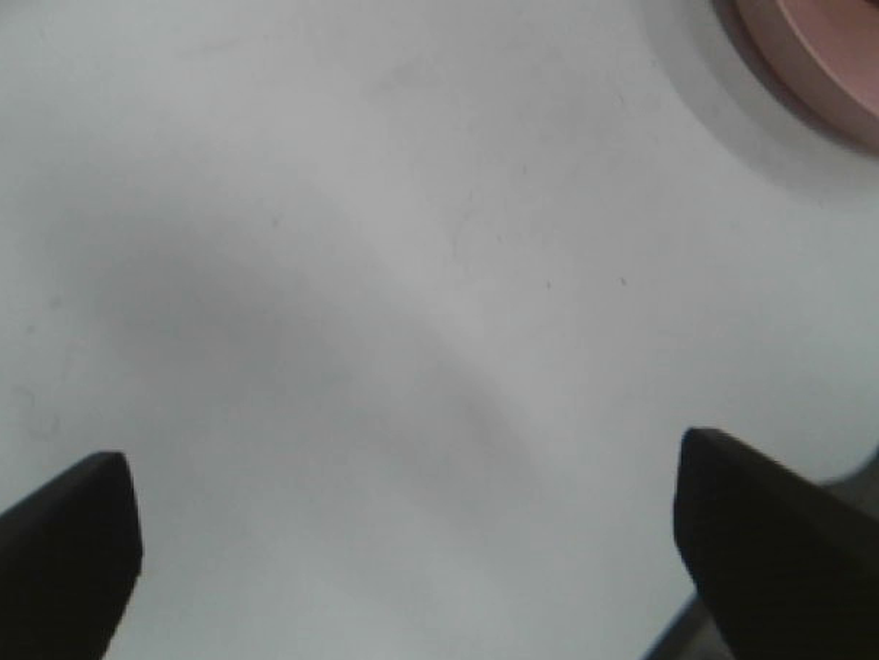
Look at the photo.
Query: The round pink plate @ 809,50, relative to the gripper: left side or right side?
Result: Right.
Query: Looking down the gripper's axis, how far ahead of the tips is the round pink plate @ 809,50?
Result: About 0.221 m.
